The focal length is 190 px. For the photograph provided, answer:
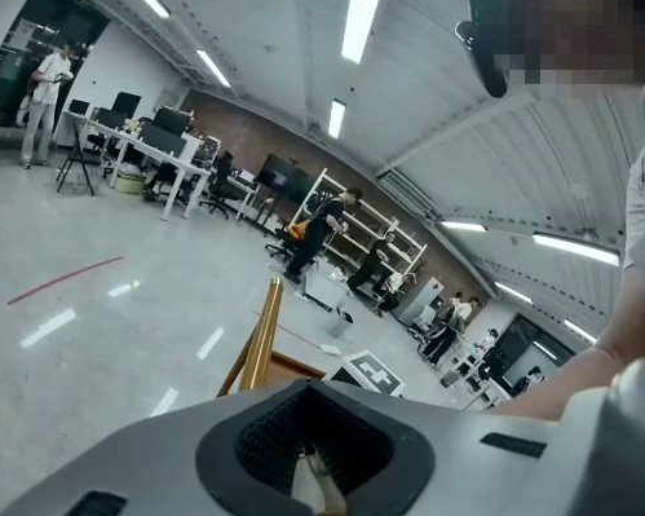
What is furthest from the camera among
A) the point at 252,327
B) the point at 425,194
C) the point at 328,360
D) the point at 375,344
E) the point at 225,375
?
the point at 425,194

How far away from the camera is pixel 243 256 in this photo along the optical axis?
8.446 feet

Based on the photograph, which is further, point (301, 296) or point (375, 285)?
point (375, 285)

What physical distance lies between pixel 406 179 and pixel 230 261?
3854 mm

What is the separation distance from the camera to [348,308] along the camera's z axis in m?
3.331

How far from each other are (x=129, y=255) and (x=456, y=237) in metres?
6.152

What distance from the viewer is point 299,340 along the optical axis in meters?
1.634

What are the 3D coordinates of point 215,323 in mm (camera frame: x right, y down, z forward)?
(-751, 451, 1197)

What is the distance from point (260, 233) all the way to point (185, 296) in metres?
3.202

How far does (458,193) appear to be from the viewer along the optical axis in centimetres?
320.9

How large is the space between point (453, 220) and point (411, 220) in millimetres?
1235

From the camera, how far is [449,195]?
3.491 metres

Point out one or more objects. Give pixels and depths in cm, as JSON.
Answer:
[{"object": "rail", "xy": [260, 340], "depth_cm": 23.1}]

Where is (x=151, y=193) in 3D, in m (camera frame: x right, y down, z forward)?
(-2.345, -0.993, 2.145)

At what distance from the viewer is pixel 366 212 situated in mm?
4821

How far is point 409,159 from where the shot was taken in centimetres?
337.6

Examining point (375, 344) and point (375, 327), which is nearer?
point (375, 344)

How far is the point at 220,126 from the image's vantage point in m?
4.275
